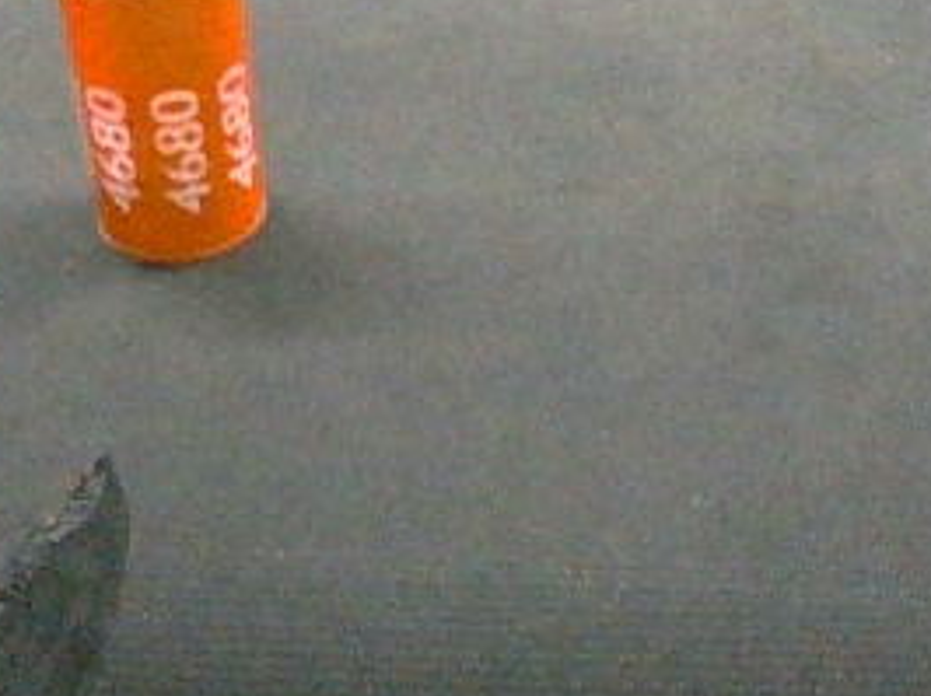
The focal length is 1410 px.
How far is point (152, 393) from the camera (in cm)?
32.6
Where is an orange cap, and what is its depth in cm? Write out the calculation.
Location: (166, 89)
Edges: (79, 99), (253, 75)
Apparent span = √((253 - 79)² + (99 - 75)²) = 176 px
True span ≈ 4.3 cm
Distance from the camera = focal length · true span / apparent span = 1410 · 4.3 / 176 = 34.4 cm
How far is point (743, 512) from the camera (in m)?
0.298
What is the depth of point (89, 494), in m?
0.100
